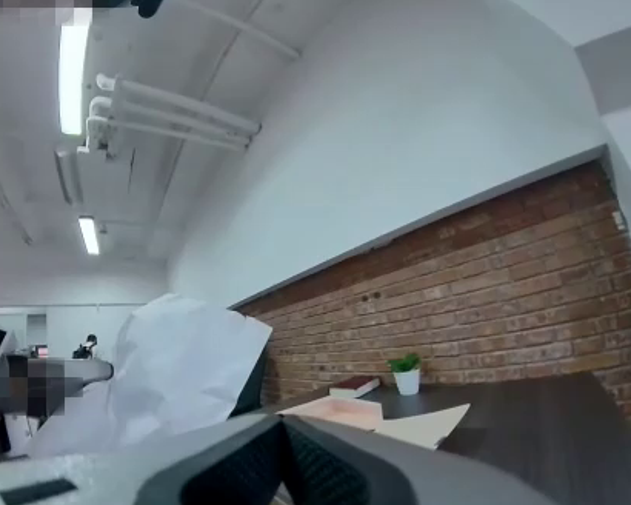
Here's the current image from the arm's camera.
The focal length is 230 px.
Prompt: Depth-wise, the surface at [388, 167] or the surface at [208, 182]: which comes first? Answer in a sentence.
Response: The surface at [388, 167] is closest.

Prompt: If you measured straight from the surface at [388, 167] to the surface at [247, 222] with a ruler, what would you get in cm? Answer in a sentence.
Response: They're about 123 cm apart.

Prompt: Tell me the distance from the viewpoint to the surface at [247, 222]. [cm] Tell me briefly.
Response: Estimated at 189 cm.

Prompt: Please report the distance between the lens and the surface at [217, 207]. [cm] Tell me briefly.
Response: 240 cm.

